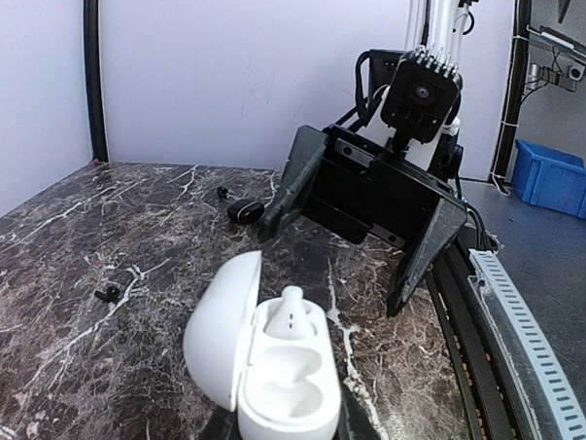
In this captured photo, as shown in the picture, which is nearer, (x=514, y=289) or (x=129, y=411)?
(x=129, y=411)

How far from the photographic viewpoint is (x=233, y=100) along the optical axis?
2.333 ft

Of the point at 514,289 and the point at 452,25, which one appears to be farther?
the point at 514,289

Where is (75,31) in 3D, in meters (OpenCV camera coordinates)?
(-0.522, -0.460, 0.598)

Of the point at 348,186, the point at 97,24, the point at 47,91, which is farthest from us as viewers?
the point at 97,24

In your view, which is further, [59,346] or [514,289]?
[514,289]

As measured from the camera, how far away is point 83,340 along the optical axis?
0.837ft

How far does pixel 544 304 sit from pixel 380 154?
314 mm

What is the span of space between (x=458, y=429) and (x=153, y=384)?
0.243 metres

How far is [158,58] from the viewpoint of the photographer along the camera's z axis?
68.1 centimetres

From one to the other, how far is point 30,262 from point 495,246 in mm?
664

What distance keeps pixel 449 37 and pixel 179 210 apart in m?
0.446

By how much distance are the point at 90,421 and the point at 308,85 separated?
68.5 centimetres

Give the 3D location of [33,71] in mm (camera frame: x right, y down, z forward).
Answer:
(-539, -314, 501)

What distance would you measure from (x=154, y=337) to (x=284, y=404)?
0.249 metres

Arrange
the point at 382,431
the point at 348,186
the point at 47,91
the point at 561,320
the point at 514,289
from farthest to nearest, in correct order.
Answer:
the point at 47,91 → the point at 514,289 → the point at 561,320 → the point at 348,186 → the point at 382,431

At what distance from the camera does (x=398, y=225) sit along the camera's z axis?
0.226 meters

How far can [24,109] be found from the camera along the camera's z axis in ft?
1.647

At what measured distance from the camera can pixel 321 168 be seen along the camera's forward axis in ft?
0.760

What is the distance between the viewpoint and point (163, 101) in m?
0.728

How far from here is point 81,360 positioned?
23.4 centimetres

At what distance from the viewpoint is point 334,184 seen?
0.763 ft

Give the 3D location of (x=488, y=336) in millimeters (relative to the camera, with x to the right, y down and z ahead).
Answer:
(201, 117, 287)
